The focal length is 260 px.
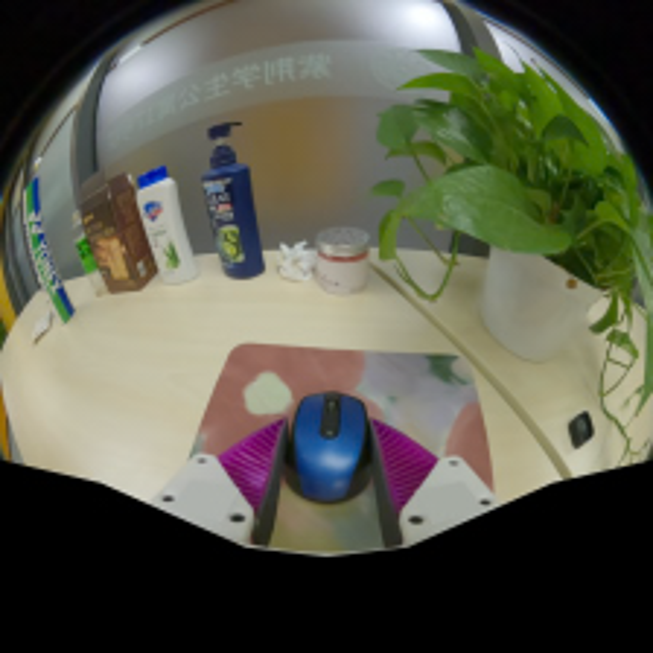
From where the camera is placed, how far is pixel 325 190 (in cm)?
44.7

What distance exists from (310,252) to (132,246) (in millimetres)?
326

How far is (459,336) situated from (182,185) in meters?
0.596

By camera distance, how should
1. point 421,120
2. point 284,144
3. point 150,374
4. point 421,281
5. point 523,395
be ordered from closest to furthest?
point 421,120 → point 523,395 → point 150,374 → point 421,281 → point 284,144

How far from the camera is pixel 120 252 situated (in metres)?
0.320

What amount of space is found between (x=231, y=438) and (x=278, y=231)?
0.437 metres

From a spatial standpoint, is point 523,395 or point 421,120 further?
point 523,395

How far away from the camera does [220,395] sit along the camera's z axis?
8.84 inches

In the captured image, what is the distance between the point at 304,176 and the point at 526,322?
1.443 feet

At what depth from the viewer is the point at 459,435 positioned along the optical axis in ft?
0.606

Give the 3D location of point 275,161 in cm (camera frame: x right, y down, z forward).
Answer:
(-9.9, -31.4, 40.9)

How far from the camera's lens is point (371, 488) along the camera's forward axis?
161 mm

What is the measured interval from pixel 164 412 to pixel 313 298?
8.91 inches

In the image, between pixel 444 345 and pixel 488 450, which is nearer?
pixel 488 450

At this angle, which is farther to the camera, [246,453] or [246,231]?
[246,231]

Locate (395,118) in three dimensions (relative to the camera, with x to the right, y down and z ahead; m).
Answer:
(0.075, -0.228, 0.201)

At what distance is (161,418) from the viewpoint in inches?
7.97

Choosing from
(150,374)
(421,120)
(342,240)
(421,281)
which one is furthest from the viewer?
(421,281)

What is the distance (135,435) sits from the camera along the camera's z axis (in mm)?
183

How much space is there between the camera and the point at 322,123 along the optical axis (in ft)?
1.156

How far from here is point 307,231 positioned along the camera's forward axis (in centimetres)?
51.0

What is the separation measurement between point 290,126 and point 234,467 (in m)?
0.504

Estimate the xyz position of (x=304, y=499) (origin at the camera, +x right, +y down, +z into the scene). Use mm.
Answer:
(-16, 129, 155)
